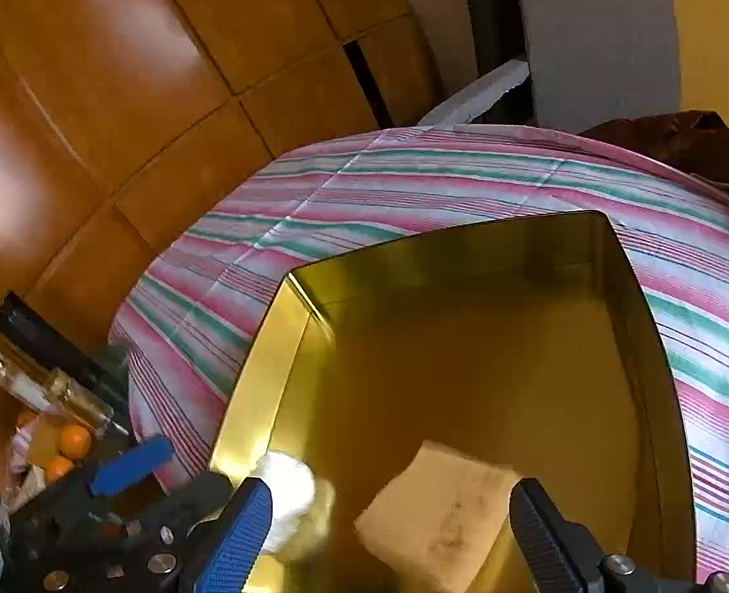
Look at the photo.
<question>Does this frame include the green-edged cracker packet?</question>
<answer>no</answer>
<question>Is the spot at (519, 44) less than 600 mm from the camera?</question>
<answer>no</answer>
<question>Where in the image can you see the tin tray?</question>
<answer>(652, 336)</answer>
